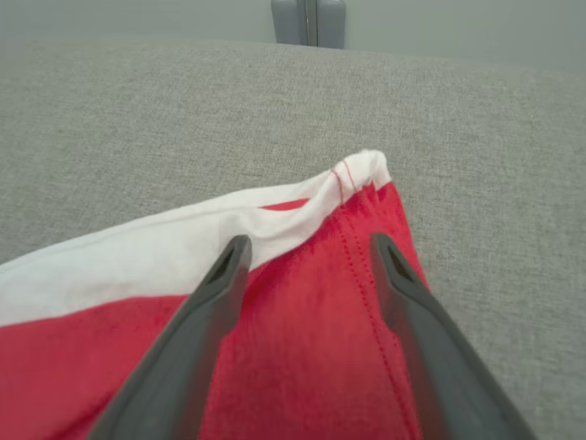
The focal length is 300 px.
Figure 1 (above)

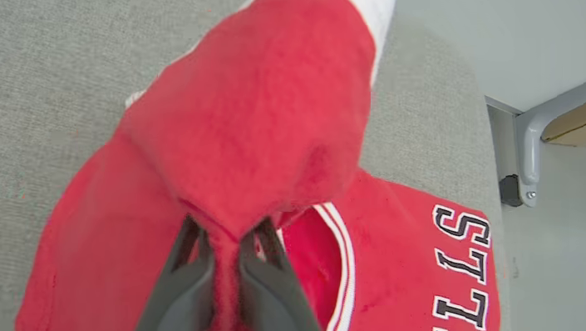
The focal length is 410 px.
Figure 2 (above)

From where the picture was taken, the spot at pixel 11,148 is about 20.3 cm away.
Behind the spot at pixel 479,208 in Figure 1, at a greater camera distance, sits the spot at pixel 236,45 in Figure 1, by 6.6 cm.
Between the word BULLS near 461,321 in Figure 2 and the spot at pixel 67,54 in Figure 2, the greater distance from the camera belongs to the word BULLS near 461,321 in Figure 2.
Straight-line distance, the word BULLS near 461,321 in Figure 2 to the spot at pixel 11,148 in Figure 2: 30.4 cm.
